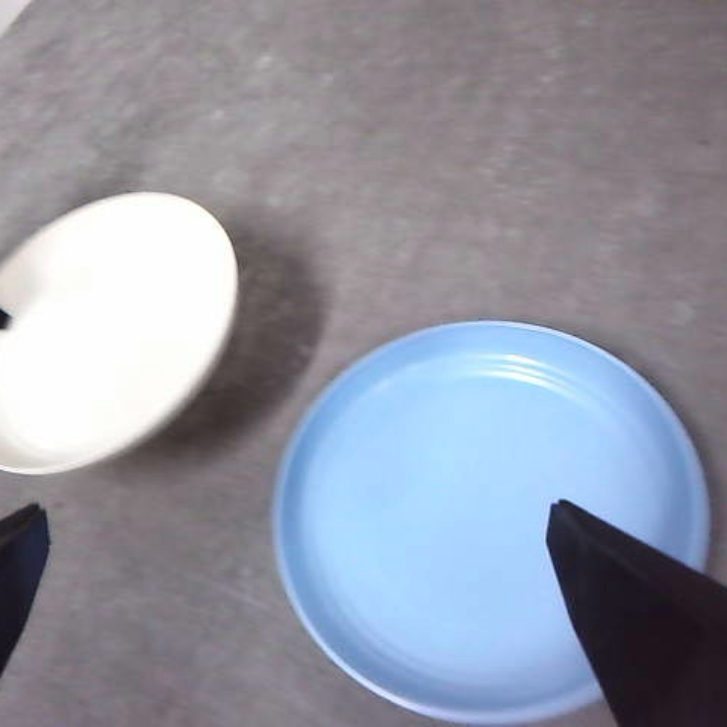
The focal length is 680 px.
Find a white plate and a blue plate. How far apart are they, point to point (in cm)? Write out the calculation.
White plate: at (118, 296), depth ≈ 47.5 cm
Blue plate: at (427, 465), depth ≈ 36.3 cm
Offset across the image ≈ 21.8 cm
Depth offset = 47.5 - 36.3 = 11.2 cm
Straight-line distance = √(offset across the image² + depth offset²) = √(21.8² + 11.2²) = 24.5 cm
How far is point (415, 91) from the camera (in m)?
0.530
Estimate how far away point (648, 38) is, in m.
0.474
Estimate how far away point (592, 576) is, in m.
0.105
